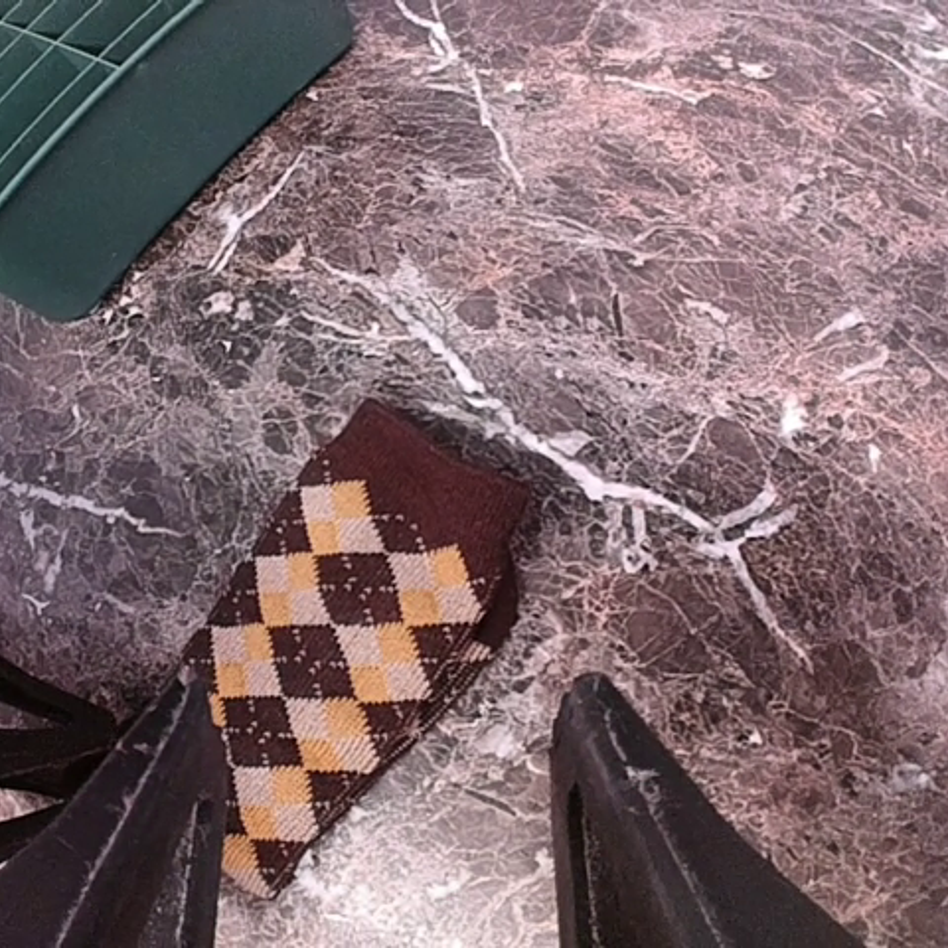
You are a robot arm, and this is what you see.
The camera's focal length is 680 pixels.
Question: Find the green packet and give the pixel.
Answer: I can't answer that: there isn't a green packet in the photo.

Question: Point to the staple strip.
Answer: I can't spot any staple strip.

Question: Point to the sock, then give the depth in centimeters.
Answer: x=364, y=632, 20.1 centimetres

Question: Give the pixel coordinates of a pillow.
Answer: I can't find the pillow in this picture.

